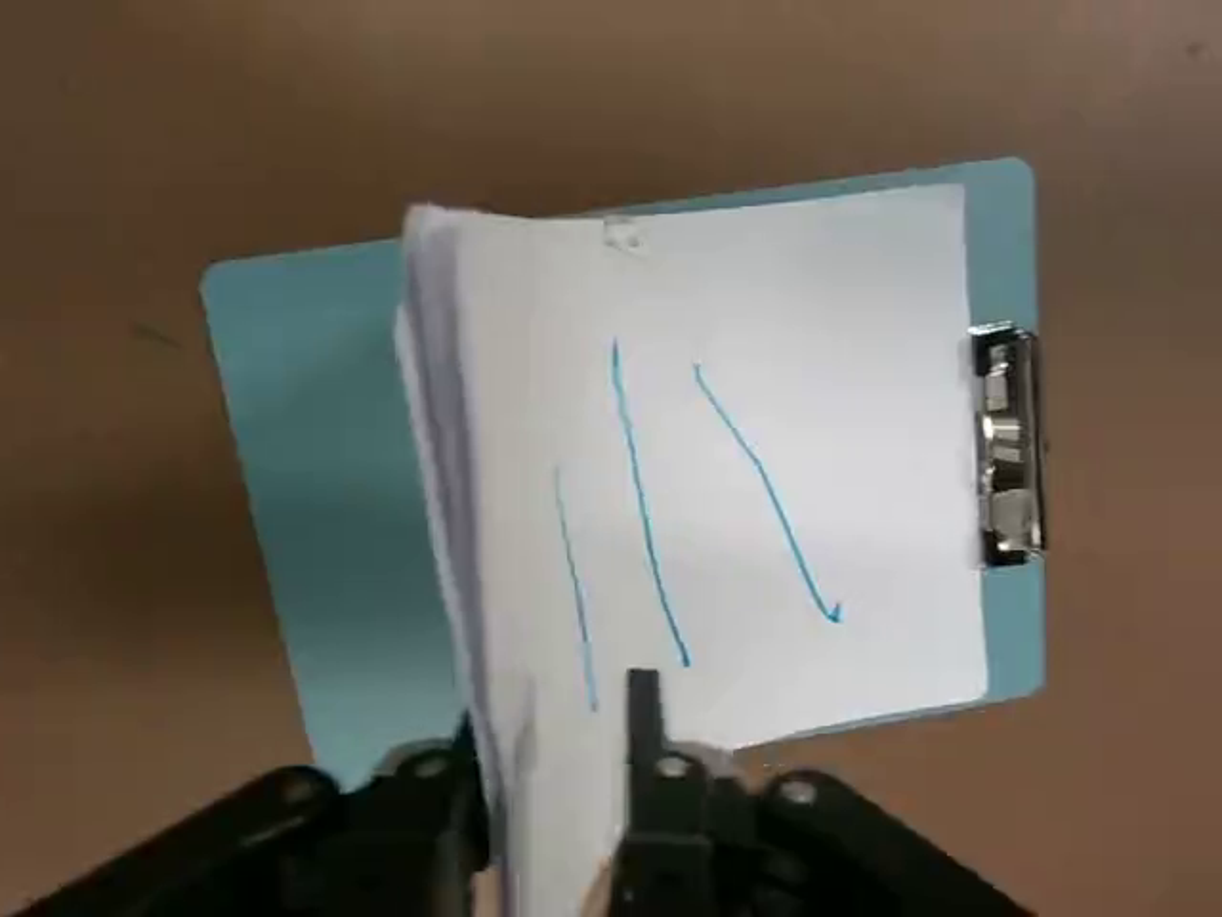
[request] Someone sharing the camera's viewpoint is told to glance toward the flat light blue clipboard located at (314,442). With 12 o'clock straight ahead, should they glance nearer 3 o'clock or 9 o'clock?
[reply] 9 o'clock
[request] If a marble started at the flat light blue clipboard located at (314,442) and rolled straight toward the left edge of the photo, would it cross the photo's centre line?
[reply] No
